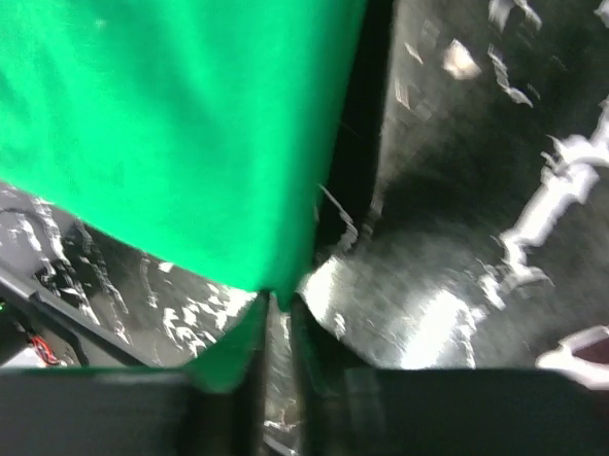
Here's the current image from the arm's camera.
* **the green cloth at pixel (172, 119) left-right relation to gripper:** Left
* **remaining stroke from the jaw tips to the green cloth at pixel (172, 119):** 1.4 inches
